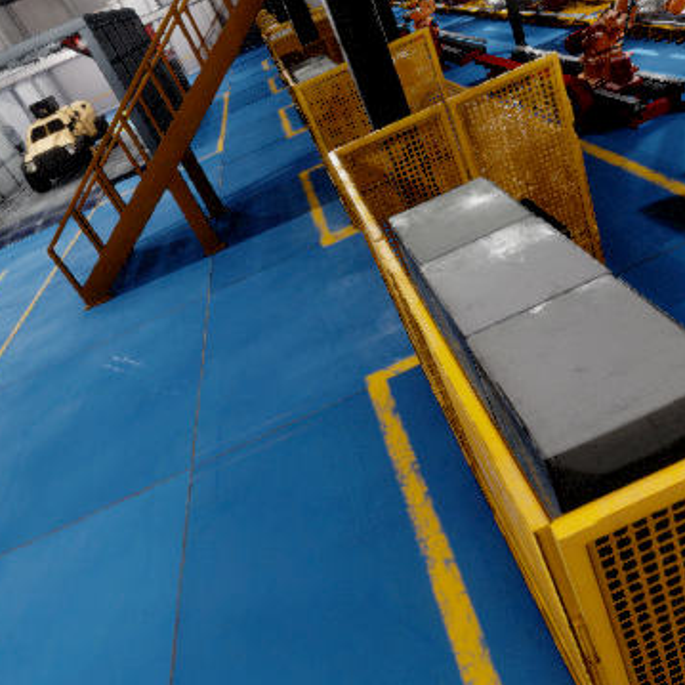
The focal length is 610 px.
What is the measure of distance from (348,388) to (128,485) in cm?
242

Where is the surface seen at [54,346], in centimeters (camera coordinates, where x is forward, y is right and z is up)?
(1052, -465, -3)

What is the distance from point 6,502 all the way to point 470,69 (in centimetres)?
1318

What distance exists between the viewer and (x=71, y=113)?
23.7m

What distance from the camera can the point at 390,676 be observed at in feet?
12.2

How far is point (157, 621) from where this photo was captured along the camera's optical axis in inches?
191

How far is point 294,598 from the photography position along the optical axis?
4466 mm

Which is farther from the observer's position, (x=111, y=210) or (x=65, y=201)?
(x=65, y=201)

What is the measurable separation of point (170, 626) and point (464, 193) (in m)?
3.79

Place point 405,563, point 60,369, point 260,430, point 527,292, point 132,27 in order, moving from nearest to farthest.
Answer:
1. point 527,292
2. point 405,563
3. point 260,430
4. point 60,369
5. point 132,27

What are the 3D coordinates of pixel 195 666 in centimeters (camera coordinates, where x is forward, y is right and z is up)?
(438, -97, -220)

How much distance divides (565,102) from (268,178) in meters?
9.66

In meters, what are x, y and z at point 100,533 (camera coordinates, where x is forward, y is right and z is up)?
(6.02, -2.22, -1.76)

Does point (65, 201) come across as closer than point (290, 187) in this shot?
No

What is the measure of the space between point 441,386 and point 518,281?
1.28 metres

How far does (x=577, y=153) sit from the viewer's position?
16.7ft

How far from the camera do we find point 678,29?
10.2 meters

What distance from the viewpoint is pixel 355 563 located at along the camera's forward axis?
14.6ft

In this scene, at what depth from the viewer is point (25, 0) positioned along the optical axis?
4093cm

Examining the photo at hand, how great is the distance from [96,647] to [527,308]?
441 cm

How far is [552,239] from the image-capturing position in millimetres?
2559

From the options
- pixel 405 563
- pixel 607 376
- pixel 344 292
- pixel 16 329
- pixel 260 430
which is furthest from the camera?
pixel 16 329

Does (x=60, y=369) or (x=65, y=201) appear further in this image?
(x=65, y=201)
